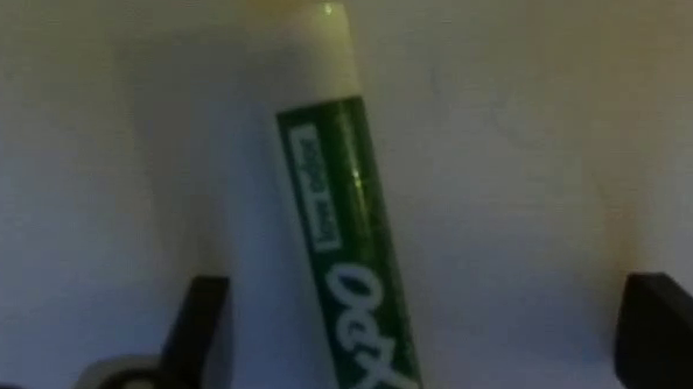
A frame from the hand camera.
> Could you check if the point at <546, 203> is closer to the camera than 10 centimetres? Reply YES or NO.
NO
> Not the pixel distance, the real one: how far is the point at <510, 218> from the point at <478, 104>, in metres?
0.023 metres
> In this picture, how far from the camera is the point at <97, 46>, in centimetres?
I'd estimate 15.6 centimetres.
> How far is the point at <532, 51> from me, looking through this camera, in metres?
Looks like 0.168 metres.
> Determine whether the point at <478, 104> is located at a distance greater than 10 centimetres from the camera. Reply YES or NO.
YES
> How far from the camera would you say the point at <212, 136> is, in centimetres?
Roughly 16.0 centimetres from the viewpoint.
